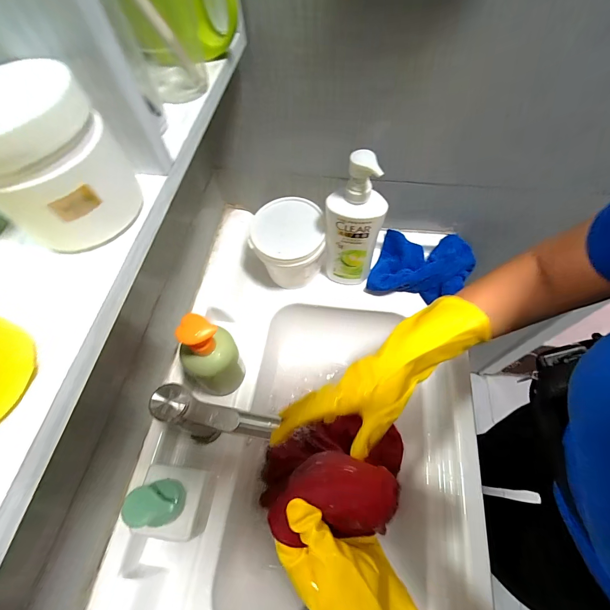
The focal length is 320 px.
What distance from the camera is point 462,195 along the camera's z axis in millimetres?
532

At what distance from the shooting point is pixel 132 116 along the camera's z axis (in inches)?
8.04

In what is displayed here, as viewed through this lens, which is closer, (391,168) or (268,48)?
(268,48)

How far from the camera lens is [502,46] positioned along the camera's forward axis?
0.368 m

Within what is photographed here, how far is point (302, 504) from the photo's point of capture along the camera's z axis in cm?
25.7

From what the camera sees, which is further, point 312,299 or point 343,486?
point 312,299

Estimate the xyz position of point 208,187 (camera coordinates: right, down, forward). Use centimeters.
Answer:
(-17.8, -21.6, 57.9)

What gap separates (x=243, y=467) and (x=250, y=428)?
15.1 centimetres

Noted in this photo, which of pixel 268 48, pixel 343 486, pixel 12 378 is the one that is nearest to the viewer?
pixel 12 378

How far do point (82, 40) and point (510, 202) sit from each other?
1.917 ft

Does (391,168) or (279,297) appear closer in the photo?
(391,168)

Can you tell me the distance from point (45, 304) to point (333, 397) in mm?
266

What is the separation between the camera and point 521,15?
13.23 inches

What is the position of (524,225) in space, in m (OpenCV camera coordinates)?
(0.387, -0.140, 0.554)

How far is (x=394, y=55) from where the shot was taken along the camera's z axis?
383mm

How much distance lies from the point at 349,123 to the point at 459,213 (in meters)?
0.251

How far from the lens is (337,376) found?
0.632 metres

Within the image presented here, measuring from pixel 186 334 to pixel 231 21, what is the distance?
1.035ft

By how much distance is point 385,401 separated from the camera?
1.094 ft

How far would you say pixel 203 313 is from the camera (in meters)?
0.537

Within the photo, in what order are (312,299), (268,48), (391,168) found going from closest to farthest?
(268,48), (391,168), (312,299)

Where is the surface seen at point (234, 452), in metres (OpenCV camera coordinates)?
(-0.108, 0.227, 0.484)

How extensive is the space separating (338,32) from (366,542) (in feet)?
1.760
